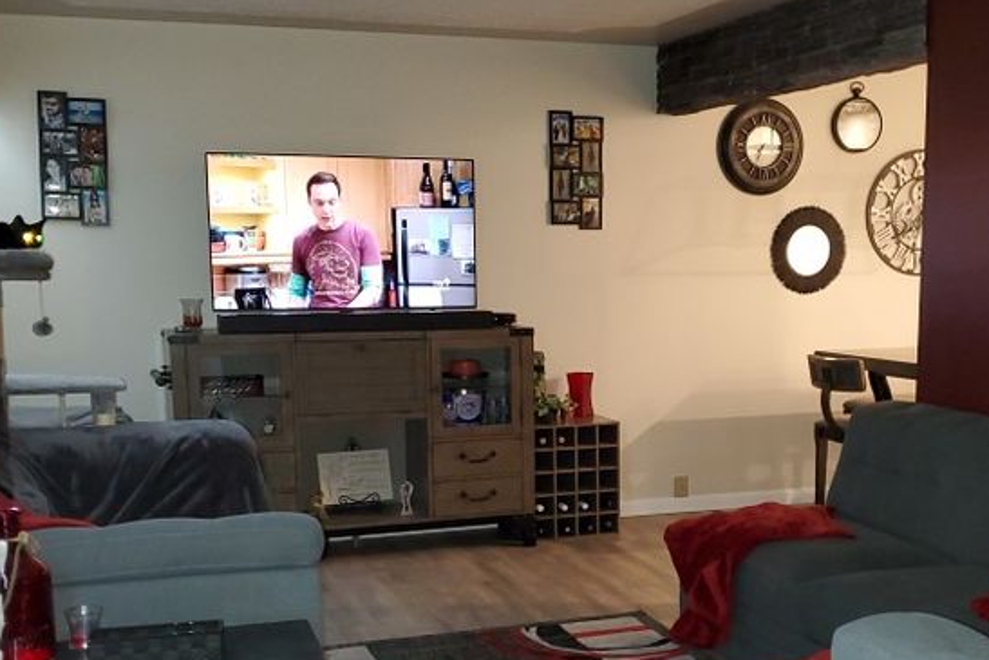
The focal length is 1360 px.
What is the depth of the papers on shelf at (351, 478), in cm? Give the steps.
Edge pixels: (317, 478), (393, 478)
Actual span ≈ 33.6 cm
Span in the image = 393 − 317 = 76 px
Distance from the camera = focal length × actual span / span in the image = 1360 × 33.6 / 76 = 601.3 cm
